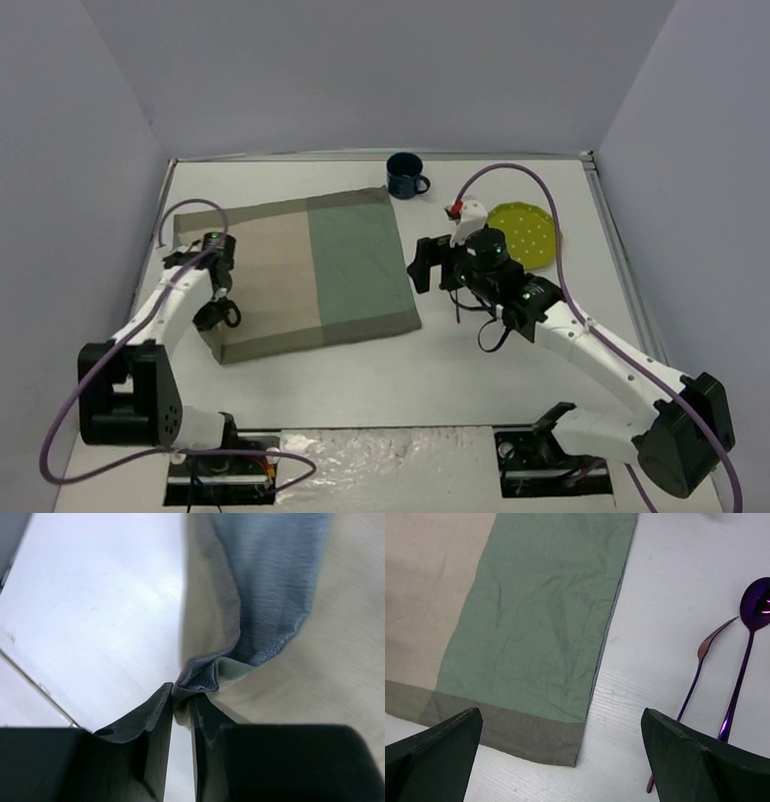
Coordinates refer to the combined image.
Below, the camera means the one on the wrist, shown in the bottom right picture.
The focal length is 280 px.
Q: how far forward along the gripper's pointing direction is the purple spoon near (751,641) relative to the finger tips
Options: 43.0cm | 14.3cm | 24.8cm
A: 14.3cm
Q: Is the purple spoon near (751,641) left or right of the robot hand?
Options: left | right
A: right
